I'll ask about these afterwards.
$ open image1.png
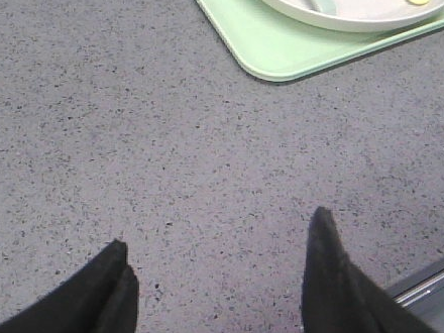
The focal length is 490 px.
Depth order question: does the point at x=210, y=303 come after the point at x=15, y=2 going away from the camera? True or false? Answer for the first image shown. false
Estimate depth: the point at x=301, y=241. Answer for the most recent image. Estimated at 32.0 cm.
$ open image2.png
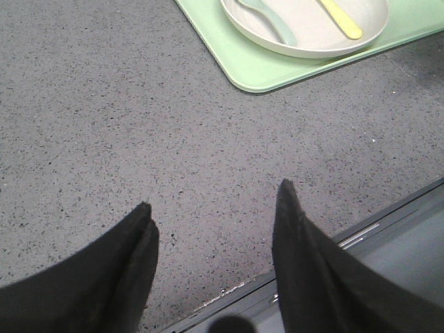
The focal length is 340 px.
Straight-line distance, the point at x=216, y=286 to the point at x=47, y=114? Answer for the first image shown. About 18.0 cm.
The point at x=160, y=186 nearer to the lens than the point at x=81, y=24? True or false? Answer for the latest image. true
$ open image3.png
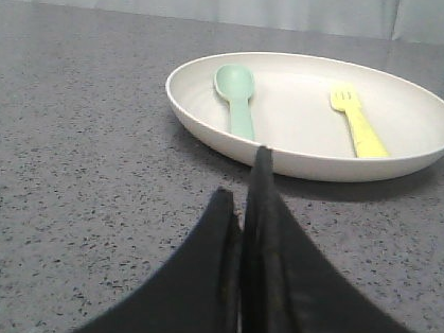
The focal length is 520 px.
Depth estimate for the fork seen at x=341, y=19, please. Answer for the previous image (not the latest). Depth: 45.6 cm.
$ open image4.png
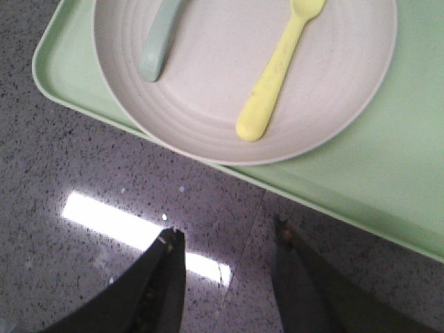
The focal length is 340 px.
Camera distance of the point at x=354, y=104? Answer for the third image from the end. The camera is 39.0 cm from the point at x=354, y=104.
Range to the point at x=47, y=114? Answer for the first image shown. Roughly 36.8 cm.
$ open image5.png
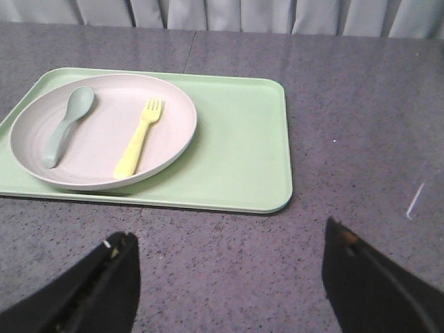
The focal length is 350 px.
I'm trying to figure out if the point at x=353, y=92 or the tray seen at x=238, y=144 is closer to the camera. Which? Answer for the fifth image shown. The tray seen at x=238, y=144, it seems.
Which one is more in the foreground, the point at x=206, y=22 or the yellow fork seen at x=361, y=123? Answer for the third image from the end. The yellow fork seen at x=361, y=123 is the nearer one.
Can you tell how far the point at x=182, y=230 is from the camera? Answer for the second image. Roughly 30.6 cm from the viewpoint.
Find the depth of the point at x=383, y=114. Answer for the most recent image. 50.9 cm, roughly.
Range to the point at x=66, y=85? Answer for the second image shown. I'd estimate 38.4 cm.
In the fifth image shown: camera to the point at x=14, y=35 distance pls Approximately 68.6 cm.
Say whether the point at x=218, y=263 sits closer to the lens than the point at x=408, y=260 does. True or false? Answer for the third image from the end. true
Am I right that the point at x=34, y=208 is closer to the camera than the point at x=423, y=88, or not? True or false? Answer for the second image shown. true
